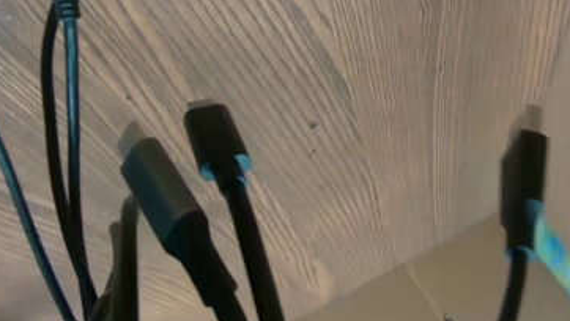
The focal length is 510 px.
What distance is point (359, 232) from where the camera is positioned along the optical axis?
791 millimetres

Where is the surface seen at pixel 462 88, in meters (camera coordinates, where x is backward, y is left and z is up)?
(-0.585, -0.200, 0.081)

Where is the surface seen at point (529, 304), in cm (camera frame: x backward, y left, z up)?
(-94.8, -45.2, -26.7)

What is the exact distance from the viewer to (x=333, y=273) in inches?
34.72

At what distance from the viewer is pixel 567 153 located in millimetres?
722

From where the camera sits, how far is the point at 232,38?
1.269 ft

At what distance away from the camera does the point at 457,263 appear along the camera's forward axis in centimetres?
99.8

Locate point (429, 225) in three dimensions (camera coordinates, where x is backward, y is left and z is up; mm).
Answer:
(-898, -251, -114)

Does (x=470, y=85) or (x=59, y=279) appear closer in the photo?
(x=59, y=279)

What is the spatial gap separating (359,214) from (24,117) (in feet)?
1.61

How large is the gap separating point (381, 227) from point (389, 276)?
24.7cm

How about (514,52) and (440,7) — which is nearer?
(440,7)

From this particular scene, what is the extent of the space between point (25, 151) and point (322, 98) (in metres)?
0.26

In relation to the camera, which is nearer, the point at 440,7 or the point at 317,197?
the point at 440,7

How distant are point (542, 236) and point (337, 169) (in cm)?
55.0

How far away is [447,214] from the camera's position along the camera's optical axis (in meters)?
0.89

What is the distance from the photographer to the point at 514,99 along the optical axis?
2.166ft

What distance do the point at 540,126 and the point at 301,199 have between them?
0.39 meters

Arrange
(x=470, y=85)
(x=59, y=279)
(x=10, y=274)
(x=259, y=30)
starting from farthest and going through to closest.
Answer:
1. (x=470, y=85)
2. (x=59, y=279)
3. (x=10, y=274)
4. (x=259, y=30)

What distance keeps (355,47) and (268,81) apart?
0.08 meters

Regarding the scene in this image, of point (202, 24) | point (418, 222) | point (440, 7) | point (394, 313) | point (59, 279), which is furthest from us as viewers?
point (394, 313)

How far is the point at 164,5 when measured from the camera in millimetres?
340

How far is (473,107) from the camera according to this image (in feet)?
2.08
